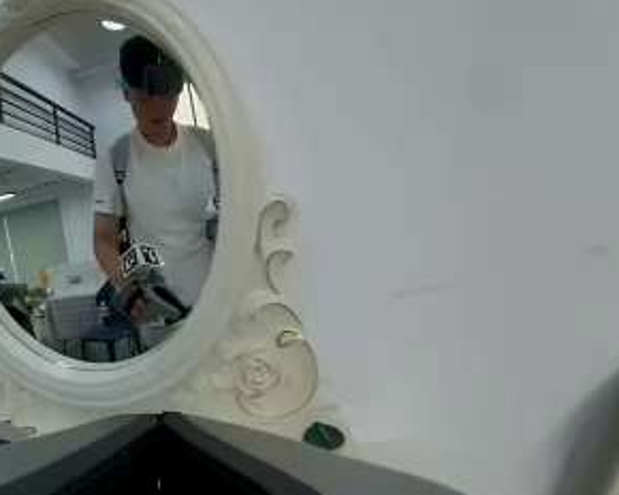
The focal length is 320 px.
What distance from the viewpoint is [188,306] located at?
1.392 feet

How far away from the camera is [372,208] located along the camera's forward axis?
1.576 feet

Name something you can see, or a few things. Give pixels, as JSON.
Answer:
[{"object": "mirror", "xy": [88, 227]}]

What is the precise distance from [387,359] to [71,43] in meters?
0.69

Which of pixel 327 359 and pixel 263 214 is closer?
pixel 263 214

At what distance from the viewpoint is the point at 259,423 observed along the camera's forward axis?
437 millimetres

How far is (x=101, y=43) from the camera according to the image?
36.3 cm

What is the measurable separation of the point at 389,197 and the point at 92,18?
0.51 m

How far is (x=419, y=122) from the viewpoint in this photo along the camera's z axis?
48.3cm

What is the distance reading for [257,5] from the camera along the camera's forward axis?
404 mm

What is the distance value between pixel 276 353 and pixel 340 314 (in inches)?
4.41

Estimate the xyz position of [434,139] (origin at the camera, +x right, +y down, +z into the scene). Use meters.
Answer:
(0.187, -0.152, 0.492)

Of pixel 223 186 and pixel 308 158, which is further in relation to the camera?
pixel 308 158

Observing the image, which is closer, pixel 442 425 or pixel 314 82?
pixel 314 82

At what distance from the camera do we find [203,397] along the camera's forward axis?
0.42 meters

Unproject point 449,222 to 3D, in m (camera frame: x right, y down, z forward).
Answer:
(0.210, -0.036, 0.517)

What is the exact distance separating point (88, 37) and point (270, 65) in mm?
276

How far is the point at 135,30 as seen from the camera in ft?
1.19
